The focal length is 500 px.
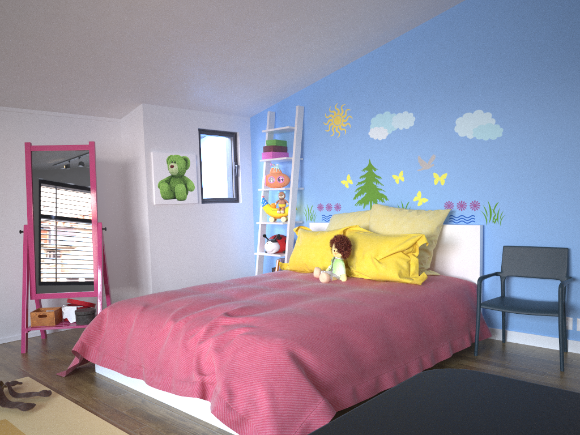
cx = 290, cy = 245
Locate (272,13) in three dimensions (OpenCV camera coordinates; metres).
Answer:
(-0.11, -1.46, 3.15)

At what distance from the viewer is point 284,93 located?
4.55 meters

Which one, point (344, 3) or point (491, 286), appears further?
point (491, 286)

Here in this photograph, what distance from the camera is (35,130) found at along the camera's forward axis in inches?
153

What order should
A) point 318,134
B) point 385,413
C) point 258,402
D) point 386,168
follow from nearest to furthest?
point 385,413, point 258,402, point 386,168, point 318,134

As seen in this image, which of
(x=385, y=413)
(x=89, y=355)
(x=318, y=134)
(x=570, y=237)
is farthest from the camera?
(x=318, y=134)

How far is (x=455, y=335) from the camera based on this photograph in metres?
3.05

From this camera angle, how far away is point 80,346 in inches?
111

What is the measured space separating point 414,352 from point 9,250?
9.99 ft

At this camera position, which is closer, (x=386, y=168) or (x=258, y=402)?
(x=258, y=402)

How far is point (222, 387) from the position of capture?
2.01 m

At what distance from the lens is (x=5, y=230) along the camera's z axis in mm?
3765

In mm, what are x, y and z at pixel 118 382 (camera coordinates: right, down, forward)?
(-991, 789, 2891)

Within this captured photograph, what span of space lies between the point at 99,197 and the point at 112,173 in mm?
252

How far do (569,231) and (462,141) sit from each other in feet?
3.09

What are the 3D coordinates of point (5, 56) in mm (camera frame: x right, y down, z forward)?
(-1729, -1143, 3046)

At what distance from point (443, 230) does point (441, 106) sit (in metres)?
0.91

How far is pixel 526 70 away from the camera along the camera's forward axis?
3249 millimetres

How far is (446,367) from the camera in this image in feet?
9.77

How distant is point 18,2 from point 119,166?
1928mm

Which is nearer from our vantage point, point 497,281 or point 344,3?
point 344,3

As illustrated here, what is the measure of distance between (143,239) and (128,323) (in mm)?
1641

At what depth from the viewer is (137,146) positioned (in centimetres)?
425
